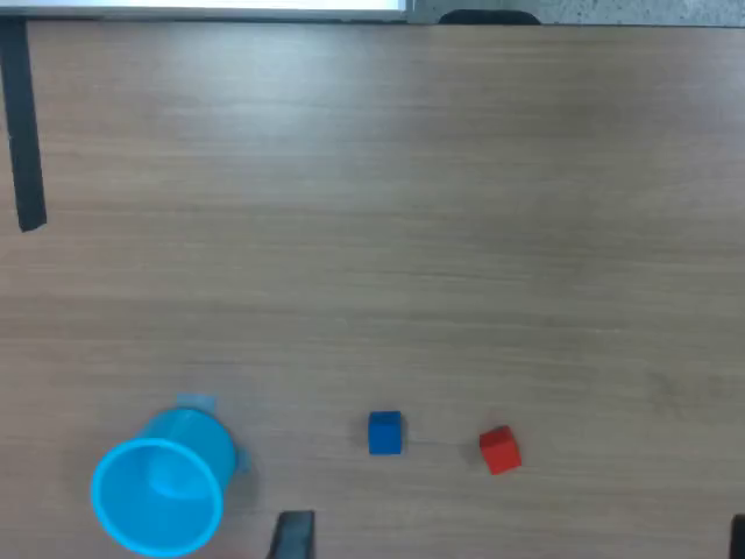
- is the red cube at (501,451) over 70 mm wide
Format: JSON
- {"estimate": false}
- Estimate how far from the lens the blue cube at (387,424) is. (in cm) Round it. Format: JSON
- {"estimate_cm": 56}
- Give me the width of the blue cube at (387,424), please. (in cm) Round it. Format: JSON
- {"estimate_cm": 3}
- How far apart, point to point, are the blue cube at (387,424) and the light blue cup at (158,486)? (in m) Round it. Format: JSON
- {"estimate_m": 0.21}
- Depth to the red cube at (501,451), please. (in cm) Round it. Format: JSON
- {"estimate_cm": 56}
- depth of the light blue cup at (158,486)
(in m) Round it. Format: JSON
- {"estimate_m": 0.61}
